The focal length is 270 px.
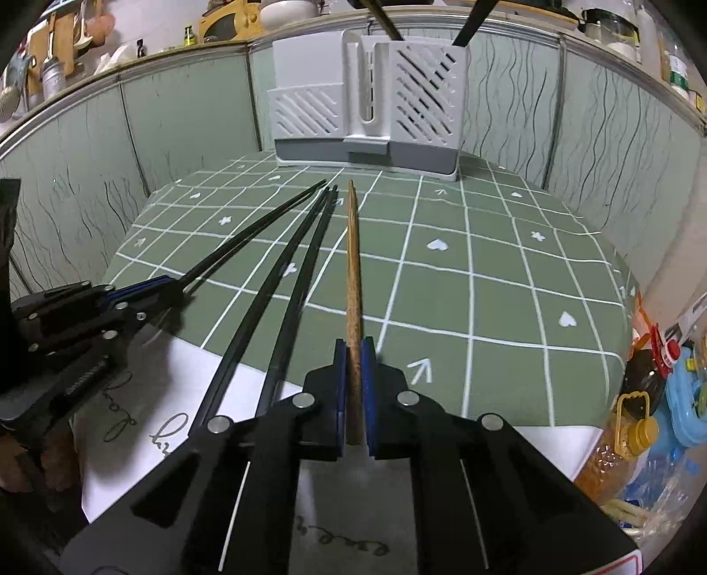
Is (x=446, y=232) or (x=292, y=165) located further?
(x=292, y=165)

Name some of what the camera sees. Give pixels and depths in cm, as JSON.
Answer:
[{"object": "wooden chopstick", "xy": [353, 265], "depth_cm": 16.9}, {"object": "utensil holder", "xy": [367, 101], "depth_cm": 26.1}, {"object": "green checked tablecloth", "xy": [486, 274], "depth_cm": 17.0}]

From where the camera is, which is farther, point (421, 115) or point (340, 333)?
point (421, 115)

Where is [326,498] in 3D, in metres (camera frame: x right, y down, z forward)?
(-0.009, 0.085, 0.082)

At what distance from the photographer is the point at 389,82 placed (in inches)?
9.26

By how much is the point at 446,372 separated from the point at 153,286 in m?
0.17

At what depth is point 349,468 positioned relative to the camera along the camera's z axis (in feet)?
0.30

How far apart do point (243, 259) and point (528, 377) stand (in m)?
0.20

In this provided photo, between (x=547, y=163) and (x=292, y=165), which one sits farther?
(x=547, y=163)

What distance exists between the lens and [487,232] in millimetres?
206

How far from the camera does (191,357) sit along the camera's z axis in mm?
132

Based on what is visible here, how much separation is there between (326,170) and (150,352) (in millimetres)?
275

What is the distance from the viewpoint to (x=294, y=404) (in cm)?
7.1

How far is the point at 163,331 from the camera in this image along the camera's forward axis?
5.73 inches

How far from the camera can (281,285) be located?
17.0cm

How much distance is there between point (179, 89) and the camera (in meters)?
0.50

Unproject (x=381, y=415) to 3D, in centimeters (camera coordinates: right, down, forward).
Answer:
(0.9, 3.7, 7.0)

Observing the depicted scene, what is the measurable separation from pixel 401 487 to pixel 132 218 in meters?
0.82
